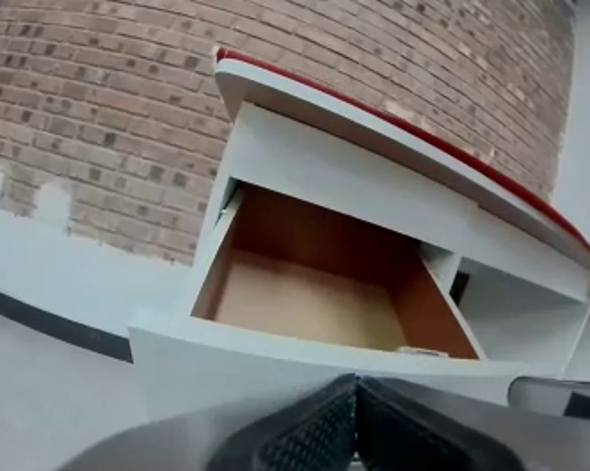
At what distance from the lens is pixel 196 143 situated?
2.587 feet

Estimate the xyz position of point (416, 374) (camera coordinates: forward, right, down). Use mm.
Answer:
(105, 54, 65)

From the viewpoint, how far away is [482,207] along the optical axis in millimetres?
319

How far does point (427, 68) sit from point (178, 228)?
1036 millimetres

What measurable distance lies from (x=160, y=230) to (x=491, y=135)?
1305 millimetres

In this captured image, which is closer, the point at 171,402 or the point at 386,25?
the point at 171,402

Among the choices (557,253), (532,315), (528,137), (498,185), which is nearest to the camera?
(498,185)

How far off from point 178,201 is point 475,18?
1400mm

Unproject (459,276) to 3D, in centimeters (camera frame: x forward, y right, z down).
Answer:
(83.7, 58.8, 14.8)

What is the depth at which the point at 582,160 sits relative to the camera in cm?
85.3

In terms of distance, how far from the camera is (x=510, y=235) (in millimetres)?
345

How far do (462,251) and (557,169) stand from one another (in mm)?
1386

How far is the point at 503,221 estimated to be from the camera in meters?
0.338

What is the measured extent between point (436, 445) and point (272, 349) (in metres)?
0.069

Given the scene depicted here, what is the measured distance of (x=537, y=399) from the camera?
0.089 metres

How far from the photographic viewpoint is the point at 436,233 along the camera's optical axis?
31.0 centimetres

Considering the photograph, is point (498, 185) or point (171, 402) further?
point (498, 185)

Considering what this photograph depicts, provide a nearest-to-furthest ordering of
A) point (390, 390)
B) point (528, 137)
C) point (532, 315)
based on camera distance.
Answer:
point (390, 390), point (532, 315), point (528, 137)

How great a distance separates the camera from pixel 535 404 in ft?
0.293

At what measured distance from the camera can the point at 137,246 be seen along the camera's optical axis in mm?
809

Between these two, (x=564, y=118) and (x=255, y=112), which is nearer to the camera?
(x=255, y=112)

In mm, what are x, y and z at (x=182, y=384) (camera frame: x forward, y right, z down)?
(115, -55, 69)

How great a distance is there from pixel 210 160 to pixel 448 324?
0.762m
